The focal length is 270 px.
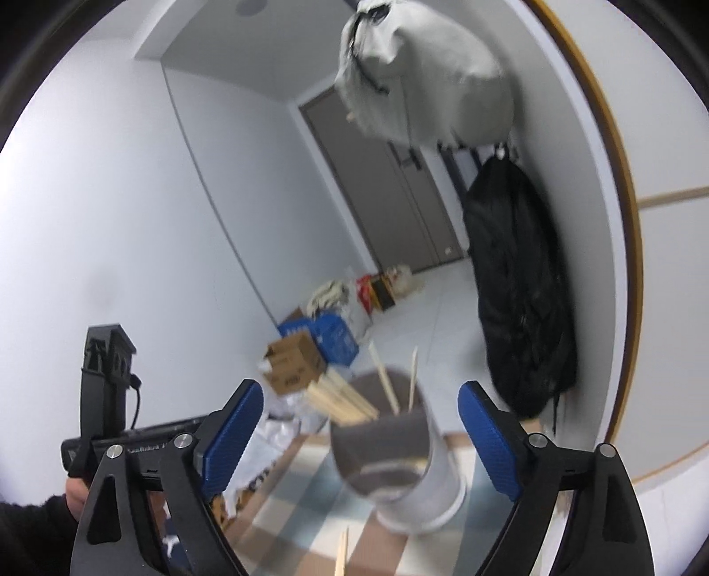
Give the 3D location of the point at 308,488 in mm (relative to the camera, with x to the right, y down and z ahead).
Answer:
(-85, 291, 364)

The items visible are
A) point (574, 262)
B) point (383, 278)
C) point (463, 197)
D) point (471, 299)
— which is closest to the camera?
point (574, 262)

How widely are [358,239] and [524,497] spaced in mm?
2662

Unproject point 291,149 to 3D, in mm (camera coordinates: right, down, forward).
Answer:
(-610, -1372, 2041)

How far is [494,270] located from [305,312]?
4.877ft

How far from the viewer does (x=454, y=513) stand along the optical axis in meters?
0.23

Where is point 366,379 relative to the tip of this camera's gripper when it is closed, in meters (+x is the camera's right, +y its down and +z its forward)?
(0.004, 0.041, 0.156)

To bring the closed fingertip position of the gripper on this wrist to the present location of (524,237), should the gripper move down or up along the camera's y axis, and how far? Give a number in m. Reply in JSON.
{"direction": "up", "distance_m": 0.131}

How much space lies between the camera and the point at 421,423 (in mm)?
240

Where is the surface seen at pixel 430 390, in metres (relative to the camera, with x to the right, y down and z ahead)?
(0.290, 0.345, 1.080)

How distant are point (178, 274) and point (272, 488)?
3.428ft

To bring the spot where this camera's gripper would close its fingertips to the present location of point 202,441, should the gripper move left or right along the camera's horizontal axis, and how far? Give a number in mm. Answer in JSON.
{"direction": "left", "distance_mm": 52}

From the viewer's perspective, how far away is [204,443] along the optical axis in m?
0.07

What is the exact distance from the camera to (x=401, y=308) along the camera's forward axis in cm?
197.9

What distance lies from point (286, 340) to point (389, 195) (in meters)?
1.70

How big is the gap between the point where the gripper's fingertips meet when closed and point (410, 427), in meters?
0.15

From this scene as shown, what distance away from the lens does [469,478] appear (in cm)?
27.4

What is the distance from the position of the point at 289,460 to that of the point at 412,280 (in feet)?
6.03

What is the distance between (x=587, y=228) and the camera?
0.20m

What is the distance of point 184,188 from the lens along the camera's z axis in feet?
3.64

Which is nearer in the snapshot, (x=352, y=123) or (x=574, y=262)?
(x=574, y=262)

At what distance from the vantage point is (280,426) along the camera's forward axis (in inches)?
44.67

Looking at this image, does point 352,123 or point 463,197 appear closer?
point 463,197

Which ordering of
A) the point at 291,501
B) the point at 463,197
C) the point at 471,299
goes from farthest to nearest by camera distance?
the point at 471,299, the point at 463,197, the point at 291,501

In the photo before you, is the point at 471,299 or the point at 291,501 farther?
the point at 471,299

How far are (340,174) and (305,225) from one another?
32.01 inches

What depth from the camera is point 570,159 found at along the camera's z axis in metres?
0.17
